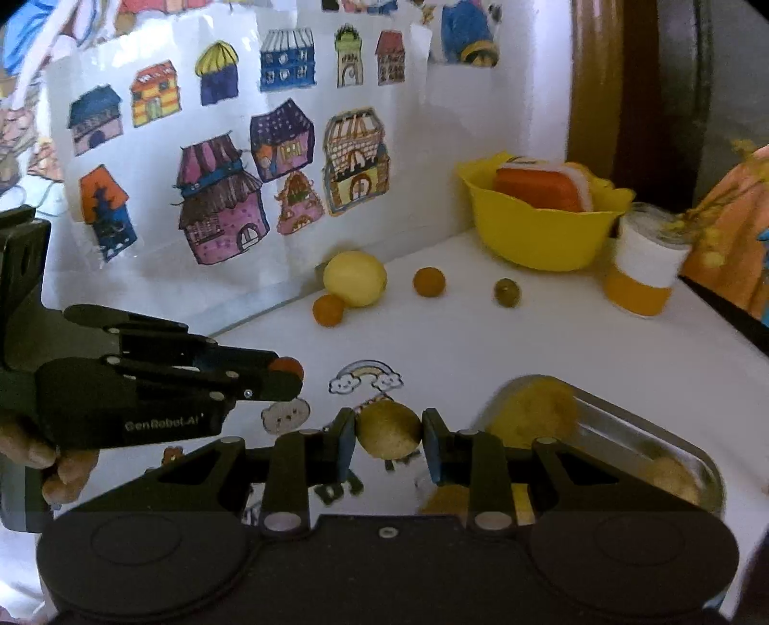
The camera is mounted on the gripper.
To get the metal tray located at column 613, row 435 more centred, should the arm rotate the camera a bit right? Yes
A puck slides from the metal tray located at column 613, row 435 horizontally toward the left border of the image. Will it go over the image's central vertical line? Yes
